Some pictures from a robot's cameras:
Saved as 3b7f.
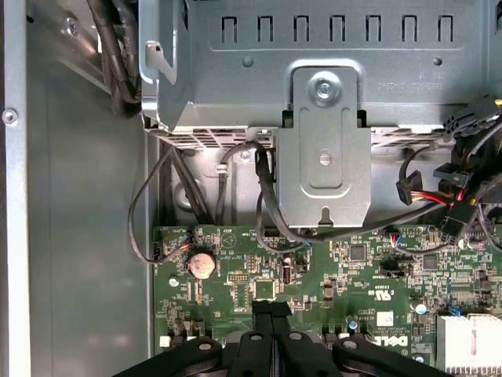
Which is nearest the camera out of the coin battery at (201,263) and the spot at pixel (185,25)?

the spot at pixel (185,25)

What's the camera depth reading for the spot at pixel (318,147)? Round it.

6 inches

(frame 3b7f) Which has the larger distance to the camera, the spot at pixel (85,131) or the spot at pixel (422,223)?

the spot at pixel (422,223)

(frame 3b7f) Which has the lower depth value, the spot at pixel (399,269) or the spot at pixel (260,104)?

the spot at pixel (260,104)

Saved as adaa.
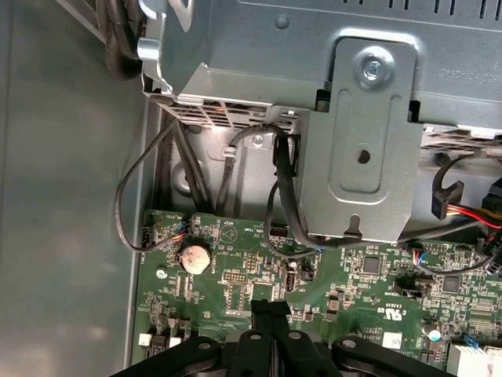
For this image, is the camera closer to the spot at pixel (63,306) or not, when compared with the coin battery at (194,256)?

yes

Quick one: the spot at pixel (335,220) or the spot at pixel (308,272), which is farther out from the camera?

the spot at pixel (308,272)

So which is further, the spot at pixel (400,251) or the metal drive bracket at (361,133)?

the spot at pixel (400,251)

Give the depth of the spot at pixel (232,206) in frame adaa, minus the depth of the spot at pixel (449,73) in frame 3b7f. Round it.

3 inches

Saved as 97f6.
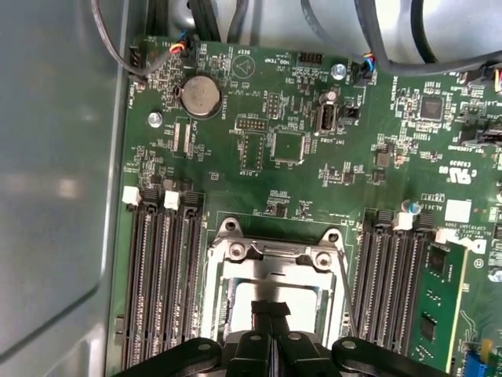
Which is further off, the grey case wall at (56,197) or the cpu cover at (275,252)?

the cpu cover

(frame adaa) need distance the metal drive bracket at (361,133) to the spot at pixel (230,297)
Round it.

6 inches

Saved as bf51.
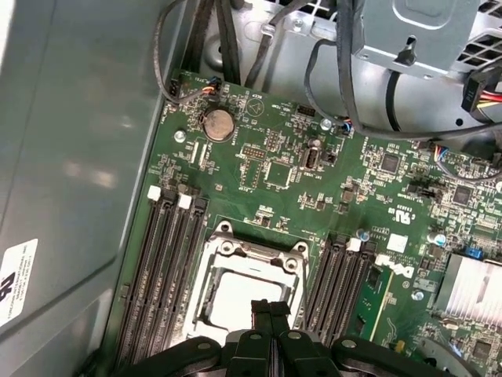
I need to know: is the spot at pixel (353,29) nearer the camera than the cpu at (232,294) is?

yes

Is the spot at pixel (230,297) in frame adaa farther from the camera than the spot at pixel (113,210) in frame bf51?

yes

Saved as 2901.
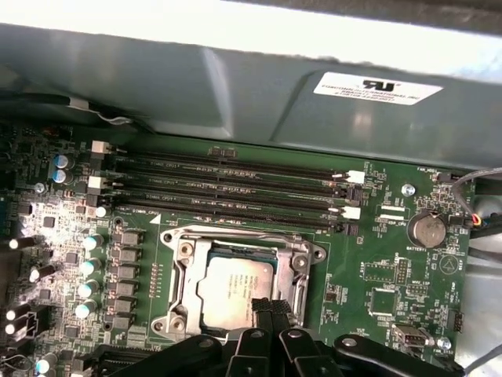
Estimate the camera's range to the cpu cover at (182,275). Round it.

7 inches

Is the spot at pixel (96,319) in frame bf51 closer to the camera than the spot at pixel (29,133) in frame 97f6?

no

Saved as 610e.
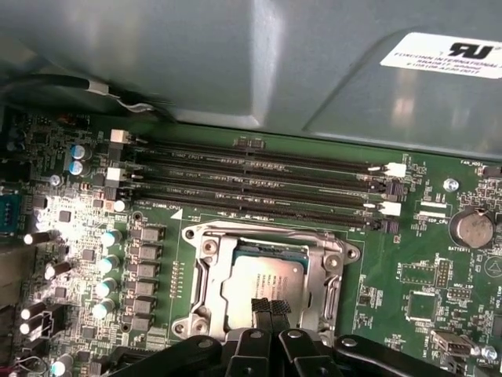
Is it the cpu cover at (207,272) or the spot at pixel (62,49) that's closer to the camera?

the spot at pixel (62,49)

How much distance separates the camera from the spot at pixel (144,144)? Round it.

7 inches

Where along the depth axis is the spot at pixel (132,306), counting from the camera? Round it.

7 inches

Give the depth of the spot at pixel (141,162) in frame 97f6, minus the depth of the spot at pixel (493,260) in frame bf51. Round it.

-2 inches

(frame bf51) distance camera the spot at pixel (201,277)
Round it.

9 inches

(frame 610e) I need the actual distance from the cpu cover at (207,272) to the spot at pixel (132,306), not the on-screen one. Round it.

2 inches

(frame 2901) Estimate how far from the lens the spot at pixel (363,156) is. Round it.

7 inches

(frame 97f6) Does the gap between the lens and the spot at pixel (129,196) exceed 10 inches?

no

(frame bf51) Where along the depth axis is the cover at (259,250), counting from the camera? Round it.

8 inches

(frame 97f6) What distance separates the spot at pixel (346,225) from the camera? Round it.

7 inches

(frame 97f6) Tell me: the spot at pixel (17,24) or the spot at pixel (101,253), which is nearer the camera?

the spot at pixel (17,24)

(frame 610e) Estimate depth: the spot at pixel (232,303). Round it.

7 inches

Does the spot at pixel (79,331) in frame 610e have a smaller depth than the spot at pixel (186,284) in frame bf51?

yes

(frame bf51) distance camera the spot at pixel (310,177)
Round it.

9 inches

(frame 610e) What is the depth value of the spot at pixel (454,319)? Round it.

7 inches

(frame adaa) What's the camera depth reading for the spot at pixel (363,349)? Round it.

4 inches

